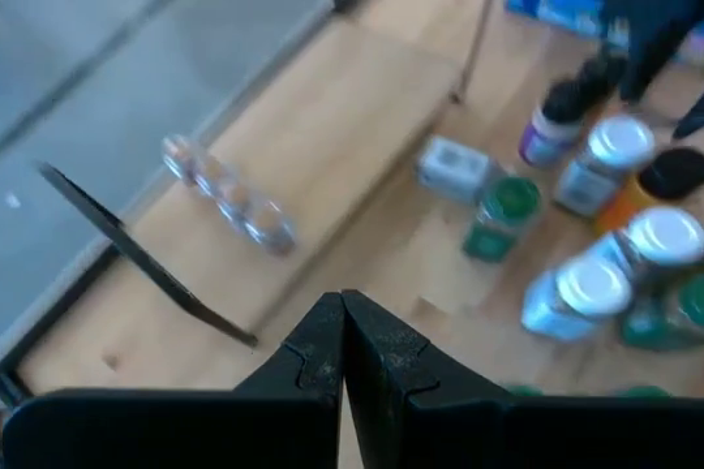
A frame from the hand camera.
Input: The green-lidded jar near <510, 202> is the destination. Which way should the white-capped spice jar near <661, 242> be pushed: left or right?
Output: left
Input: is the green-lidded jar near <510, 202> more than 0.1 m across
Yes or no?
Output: no
